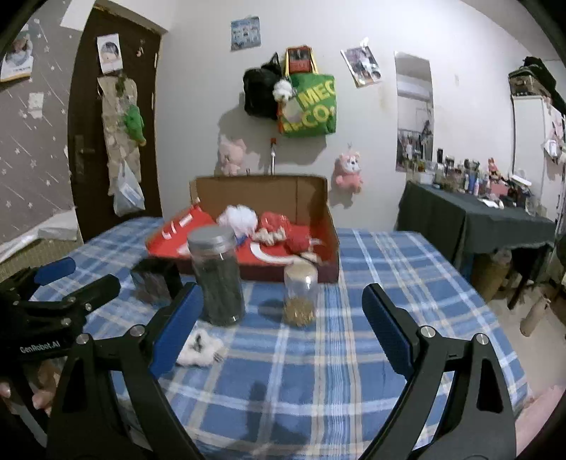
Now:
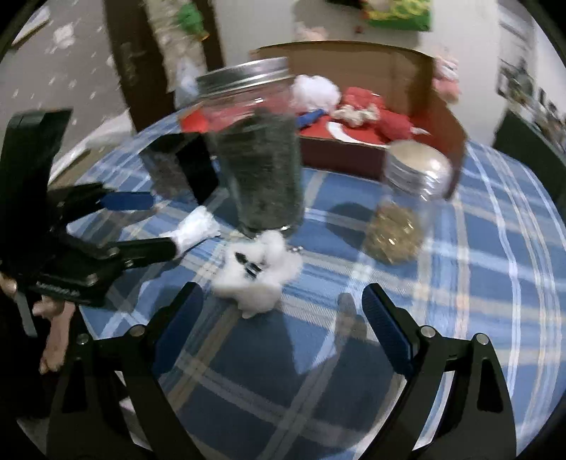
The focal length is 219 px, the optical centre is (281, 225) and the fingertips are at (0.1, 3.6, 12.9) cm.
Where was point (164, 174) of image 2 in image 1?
[149, 287]
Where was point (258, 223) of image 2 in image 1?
[220, 317]
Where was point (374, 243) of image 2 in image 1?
[287, 318]
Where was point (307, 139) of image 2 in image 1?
[241, 265]
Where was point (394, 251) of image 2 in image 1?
[298, 320]
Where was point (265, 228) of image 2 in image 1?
[225, 319]
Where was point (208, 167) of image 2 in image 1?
[177, 280]
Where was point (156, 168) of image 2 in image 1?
[143, 282]
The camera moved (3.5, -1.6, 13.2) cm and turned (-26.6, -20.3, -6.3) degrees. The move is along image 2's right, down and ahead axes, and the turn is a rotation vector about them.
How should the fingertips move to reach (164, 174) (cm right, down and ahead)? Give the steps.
Same point in image 1: (149, 287)
Lens distortion: too large to triangulate
Estimated depth ≈ 19.7 cm
Right of the camera ≈ -12.0 cm
Down from the camera ≈ -5.2 cm
Offset = (right, down, depth) - fingertips = (-12.0, -5.2, 19.7) - (0.1, 3.6, 12.9) = (-12.1, -8.8, 6.8) cm
Would the fingertips close on that exact spot? no
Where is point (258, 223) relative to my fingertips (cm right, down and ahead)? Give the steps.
Same point in image 1: (220, 317)
Lens distortion: too large to triangulate
Estimated depth ≈ 16.0 cm
Right of the camera = (x - centre x) * depth / focal length = (258 - 281) * 16.0 / 219 = -1.7 cm
Down from the camera = (y - centre y) * depth / focal length = (223 - 225) * 16.0 / 219 = -0.1 cm
Offset = (right, down, depth) - fingertips = (-1.7, -0.1, 16.0) - (0.1, 3.6, 12.9) = (-1.8, -3.7, 3.1) cm
Would the fingertips close on that exact spot? no
